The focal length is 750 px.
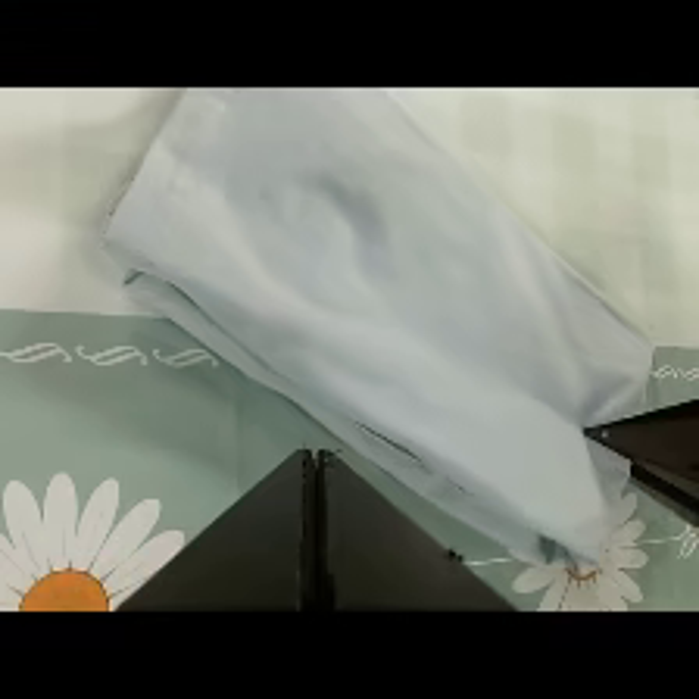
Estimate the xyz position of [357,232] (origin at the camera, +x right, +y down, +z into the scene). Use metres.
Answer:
(0.017, -0.072, 0.416)

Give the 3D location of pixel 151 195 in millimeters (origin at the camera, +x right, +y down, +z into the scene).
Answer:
(-84, -80, 361)

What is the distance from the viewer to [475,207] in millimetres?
460

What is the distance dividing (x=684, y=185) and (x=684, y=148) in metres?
0.03

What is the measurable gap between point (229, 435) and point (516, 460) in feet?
0.58

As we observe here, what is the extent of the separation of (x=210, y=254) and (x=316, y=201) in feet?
0.23

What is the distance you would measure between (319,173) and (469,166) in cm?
10.7

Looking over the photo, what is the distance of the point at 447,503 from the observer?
0.42 meters

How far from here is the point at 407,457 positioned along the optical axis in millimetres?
412

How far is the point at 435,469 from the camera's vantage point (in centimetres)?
41.5

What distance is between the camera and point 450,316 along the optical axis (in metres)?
0.44

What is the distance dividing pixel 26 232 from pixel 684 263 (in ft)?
1.49

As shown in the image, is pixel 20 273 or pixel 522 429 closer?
pixel 20 273

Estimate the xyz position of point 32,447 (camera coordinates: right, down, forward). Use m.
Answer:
(-0.126, 0.037, 0.321)

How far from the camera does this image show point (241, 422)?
370 millimetres

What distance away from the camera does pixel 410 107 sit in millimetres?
444

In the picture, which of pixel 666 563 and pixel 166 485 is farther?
pixel 666 563

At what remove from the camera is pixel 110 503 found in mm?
334

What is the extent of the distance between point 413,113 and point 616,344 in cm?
20.6

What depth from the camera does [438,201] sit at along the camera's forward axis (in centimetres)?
44.6
